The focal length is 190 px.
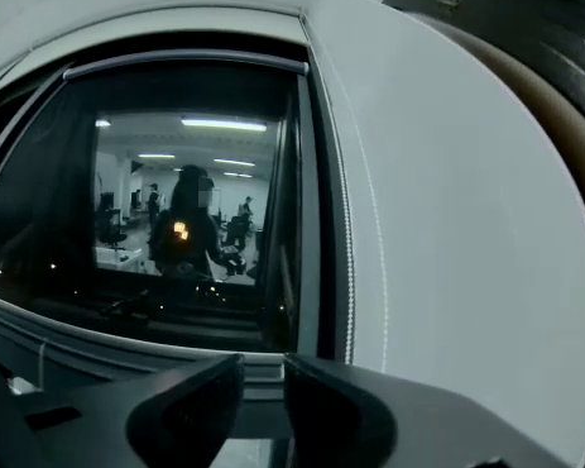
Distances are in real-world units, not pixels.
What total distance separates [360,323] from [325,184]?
24.0cm

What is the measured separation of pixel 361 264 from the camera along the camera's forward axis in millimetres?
270

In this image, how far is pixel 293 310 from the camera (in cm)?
27.4

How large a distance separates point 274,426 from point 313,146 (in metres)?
0.517

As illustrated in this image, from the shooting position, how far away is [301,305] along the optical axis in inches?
10.51

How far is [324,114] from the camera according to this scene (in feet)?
1.407

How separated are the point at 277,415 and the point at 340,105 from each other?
1.997ft

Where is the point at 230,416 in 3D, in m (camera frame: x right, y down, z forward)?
(-0.027, 0.089, 0.064)

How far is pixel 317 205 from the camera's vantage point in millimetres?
344

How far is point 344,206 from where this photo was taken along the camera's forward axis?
0.327 m

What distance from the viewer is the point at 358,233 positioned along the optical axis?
295mm

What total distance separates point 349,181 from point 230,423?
1.184ft

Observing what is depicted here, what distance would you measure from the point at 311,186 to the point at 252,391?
0.351 m

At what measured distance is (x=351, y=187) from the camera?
1.093 ft

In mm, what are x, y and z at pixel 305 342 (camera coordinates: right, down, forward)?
(22, 153, 248)

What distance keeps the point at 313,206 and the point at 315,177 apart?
66mm

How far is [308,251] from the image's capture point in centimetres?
30.4

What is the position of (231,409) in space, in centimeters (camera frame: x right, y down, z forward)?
(-2.7, 8.6, 6.7)
